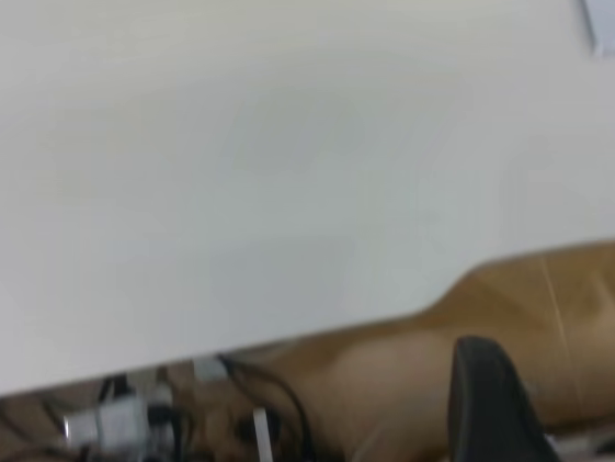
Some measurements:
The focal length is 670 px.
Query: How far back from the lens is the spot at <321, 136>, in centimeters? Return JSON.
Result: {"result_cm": 45.7}
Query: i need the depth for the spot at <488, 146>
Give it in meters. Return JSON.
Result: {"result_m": 0.452}
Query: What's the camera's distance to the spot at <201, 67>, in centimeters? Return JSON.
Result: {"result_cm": 46.7}
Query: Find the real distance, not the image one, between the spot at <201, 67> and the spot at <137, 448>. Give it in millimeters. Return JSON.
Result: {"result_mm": 1043}
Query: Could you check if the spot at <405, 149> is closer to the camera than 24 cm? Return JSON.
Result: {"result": false}
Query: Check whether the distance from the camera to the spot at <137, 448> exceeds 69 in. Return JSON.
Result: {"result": false}
